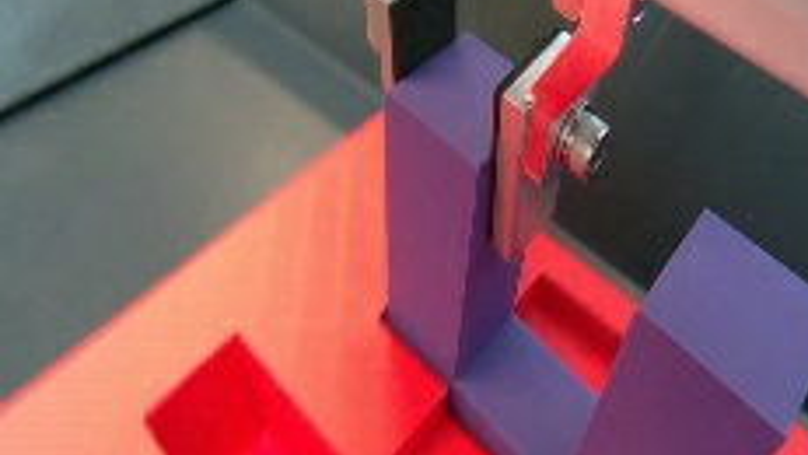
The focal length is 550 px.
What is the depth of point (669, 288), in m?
0.108
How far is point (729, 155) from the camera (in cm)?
22.4
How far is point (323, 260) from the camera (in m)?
0.195
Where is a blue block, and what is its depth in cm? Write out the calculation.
Pixel: (519, 397)
Edge pixels: (490, 452), (569, 373)
Size in pixels = √((569 − 490)² + (452 − 373)²) = 112 px
Physical size ≈ 3.2 cm
Distance from the camera = focal length × physical size / size in pixels = 550 × 3.2 / 112 = 15.7 cm
